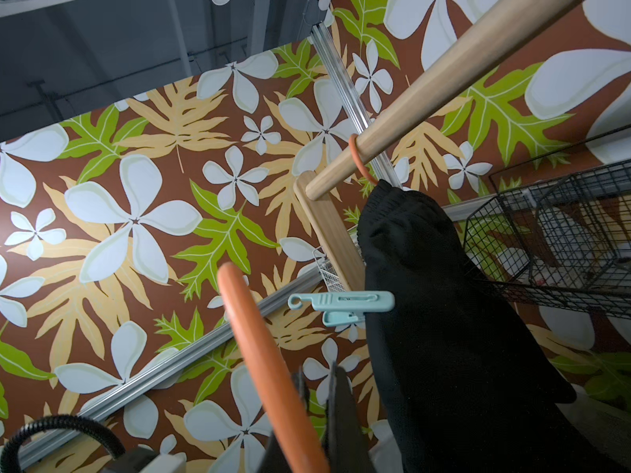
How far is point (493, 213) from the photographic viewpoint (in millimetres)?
508

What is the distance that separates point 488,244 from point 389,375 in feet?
1.687

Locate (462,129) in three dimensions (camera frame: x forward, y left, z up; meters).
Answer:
(0.508, -0.273, 0.186)

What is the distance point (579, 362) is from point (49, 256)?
104.7 cm

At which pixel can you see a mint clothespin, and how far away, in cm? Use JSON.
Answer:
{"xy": [340, 306], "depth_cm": 19.0}

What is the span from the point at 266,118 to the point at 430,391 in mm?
640

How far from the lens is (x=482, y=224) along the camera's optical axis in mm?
563

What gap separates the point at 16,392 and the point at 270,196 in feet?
1.995

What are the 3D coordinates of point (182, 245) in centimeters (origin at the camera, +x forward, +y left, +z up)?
(58.0, 29.8, -1.9)

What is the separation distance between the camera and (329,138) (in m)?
0.715

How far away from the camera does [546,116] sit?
1.284ft

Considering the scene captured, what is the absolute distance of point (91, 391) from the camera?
50.9cm

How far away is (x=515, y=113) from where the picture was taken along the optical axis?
0.421 meters

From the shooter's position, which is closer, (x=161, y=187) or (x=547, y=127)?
(x=547, y=127)

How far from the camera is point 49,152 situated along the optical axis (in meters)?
0.514

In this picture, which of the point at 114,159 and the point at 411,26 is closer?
the point at 411,26

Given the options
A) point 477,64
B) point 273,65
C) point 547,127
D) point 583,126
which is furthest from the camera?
point 273,65

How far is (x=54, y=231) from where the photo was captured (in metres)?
0.508
